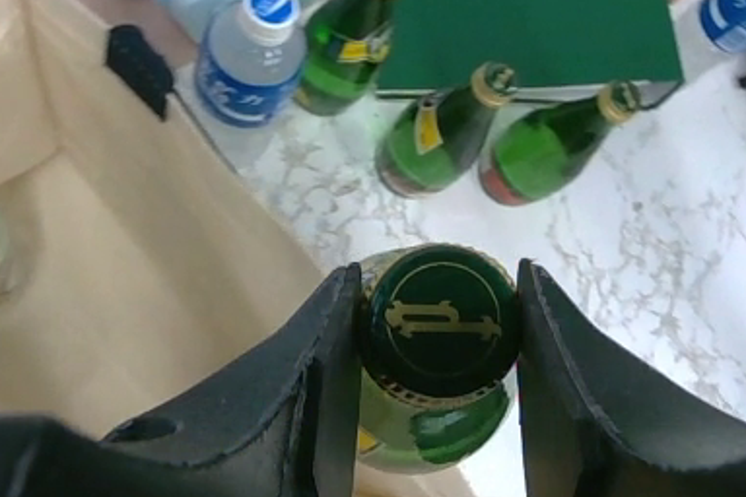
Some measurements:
If a flash went off at the camera, which object would its light reach first, the green-capped bottle located at [546, 148] or the bottle cap located at [440, 336]?
a: the green-capped bottle
b: the bottle cap
Answer:
b: the bottle cap
If you stood in front of the camera, facing it, which way, right or left, would you turn your head to look straight at the bag located at [162, 272]?
a: right
b: left
Answer:
a: right
